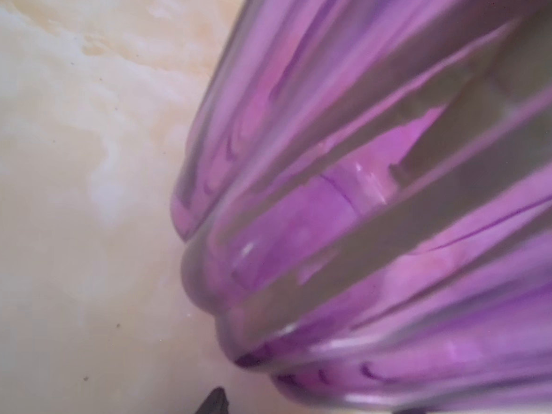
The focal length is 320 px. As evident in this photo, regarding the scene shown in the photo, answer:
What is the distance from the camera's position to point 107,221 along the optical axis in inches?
4.21

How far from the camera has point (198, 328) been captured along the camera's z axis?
0.339 feet

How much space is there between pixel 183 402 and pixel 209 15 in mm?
145

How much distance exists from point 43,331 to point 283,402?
7.3 cm

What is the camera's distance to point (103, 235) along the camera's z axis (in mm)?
105

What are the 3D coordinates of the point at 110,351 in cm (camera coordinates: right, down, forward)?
(-4.8, 3.9, 9.5)

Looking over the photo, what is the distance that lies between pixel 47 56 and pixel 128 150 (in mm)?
40

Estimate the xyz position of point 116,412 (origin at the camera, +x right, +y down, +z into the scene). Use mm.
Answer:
(-44, 54, 90)

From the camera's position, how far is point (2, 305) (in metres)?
0.092

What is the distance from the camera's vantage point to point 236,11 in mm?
155

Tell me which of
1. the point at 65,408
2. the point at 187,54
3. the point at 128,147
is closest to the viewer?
the point at 65,408

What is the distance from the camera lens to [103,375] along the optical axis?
0.302ft

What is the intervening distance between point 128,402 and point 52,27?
12.2 centimetres

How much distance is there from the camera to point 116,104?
0.399 ft

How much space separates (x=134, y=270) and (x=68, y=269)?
0.017 metres

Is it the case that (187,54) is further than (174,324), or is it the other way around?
(187,54)

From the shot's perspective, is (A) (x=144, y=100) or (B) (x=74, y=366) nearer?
(B) (x=74, y=366)

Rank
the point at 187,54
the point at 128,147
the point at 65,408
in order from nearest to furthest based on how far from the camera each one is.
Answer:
the point at 65,408 < the point at 128,147 < the point at 187,54

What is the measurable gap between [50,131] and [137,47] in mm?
45

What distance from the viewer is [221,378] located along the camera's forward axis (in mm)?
100

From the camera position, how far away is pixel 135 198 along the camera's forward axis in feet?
0.368

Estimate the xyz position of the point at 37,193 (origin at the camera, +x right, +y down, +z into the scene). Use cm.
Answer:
(-7.2, -0.3, 10.4)
